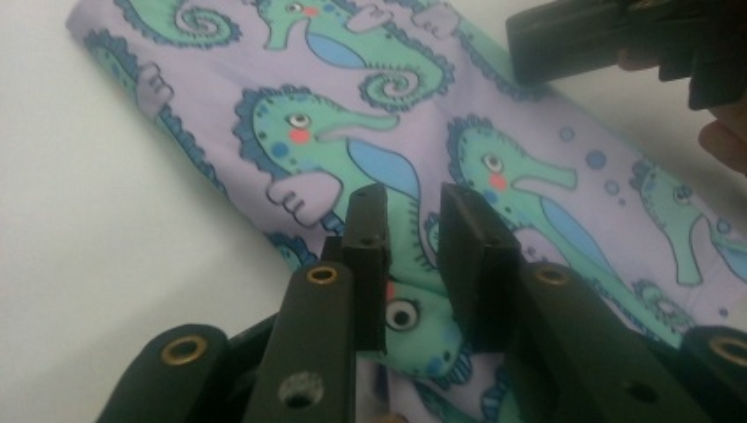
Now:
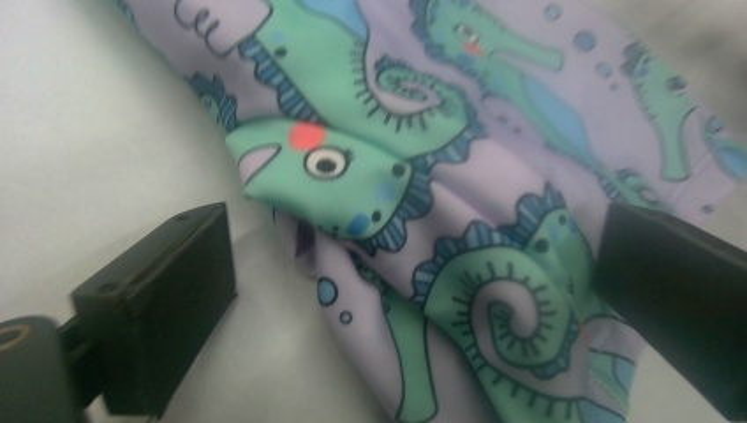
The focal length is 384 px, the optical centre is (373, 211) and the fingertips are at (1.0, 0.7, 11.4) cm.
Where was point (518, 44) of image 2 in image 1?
[537, 168]
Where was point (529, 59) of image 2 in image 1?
[546, 181]
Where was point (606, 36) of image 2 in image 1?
[616, 153]
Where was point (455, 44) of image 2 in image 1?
[482, 180]
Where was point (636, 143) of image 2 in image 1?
[649, 254]
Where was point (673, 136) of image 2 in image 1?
[684, 244]
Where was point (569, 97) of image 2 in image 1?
[584, 215]
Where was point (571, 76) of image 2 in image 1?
[584, 194]
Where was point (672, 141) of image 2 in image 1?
[682, 249]
